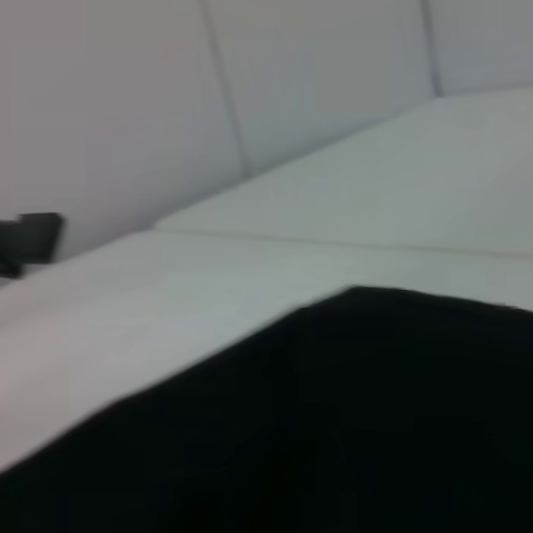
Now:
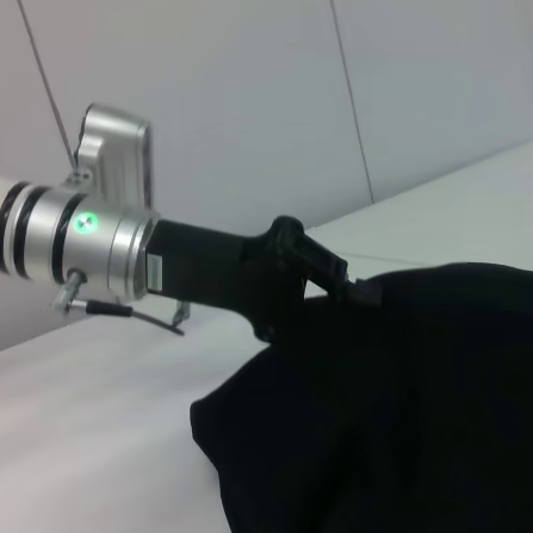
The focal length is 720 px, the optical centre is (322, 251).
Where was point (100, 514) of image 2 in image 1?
out of view
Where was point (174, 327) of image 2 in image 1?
hidden
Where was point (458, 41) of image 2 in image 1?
[332, 9]
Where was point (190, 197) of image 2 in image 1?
[43, 183]
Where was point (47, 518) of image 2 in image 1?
out of view
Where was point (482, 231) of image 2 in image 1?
[366, 206]
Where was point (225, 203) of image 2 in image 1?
[87, 188]
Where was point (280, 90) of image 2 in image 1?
[142, 61]
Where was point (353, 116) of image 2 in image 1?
[226, 89]
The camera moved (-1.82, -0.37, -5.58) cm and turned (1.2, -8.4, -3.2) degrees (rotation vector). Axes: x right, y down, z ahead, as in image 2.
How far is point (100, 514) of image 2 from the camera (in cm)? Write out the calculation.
Same point in image 1: out of view, so can't triangulate
Depth ≈ 40.2 cm
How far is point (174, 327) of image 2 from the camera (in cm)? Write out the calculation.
Same point in image 1: hidden, so can't triangulate
Depth ≈ 67.4 cm
